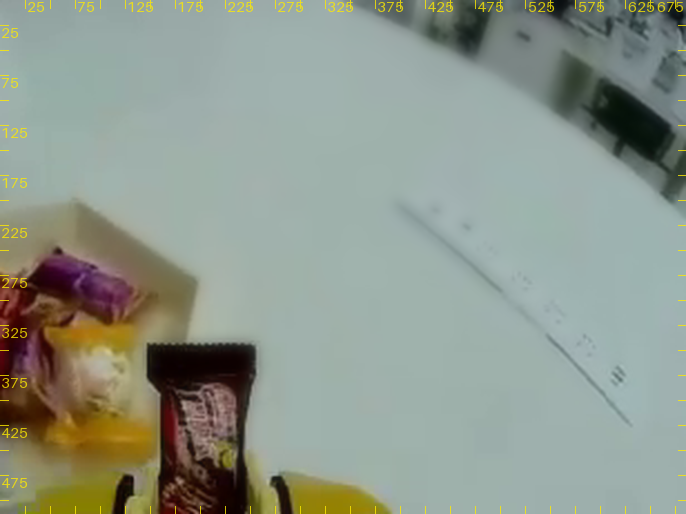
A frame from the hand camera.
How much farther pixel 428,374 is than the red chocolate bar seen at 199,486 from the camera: 0.188 m.
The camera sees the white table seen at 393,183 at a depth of 0.467 m.
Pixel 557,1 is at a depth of 3.380 m.
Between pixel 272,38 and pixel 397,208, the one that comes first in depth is pixel 397,208.
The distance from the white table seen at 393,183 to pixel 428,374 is 0.219 m.
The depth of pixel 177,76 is 0.533 m.
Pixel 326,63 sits 0.681 m from the camera.
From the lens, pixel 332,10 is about 0.983 m away.
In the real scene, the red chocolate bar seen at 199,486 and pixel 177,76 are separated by 0.532 m, point to point.
